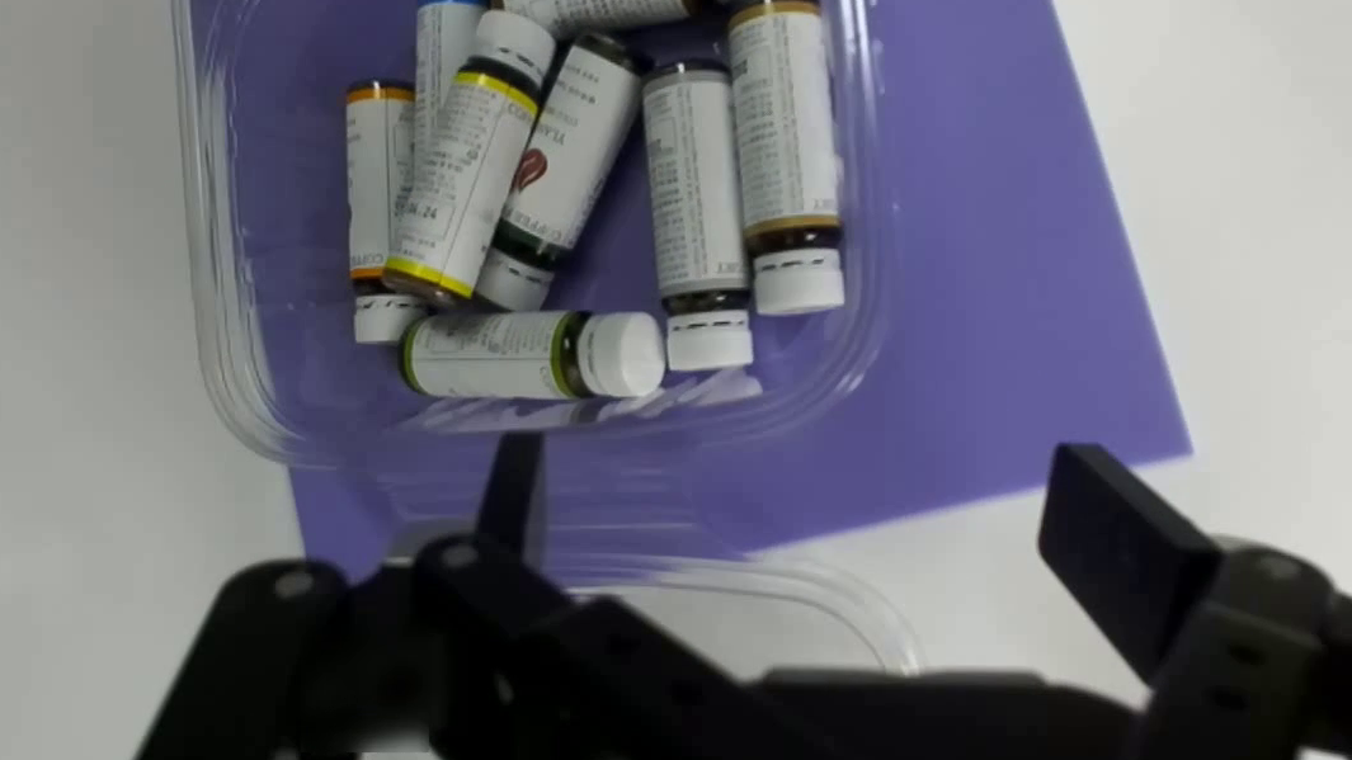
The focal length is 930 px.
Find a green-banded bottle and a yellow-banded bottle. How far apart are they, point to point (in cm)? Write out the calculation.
Green-banded bottle: at (493, 355), depth ≈ 25.2 cm
Yellow-banded bottle: at (469, 178), depth ≈ 24.3 cm
Offset across the image ≈ 4.7 cm
Depth offset = 25.2 − 24.3 = 0.9 cm
Distance = √(offset across the image² + depth offset²) = √(4.7² + 0.9²) = 4.8 cm
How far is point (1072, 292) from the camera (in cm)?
22.5
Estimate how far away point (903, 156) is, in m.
0.240
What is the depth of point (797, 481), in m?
0.251
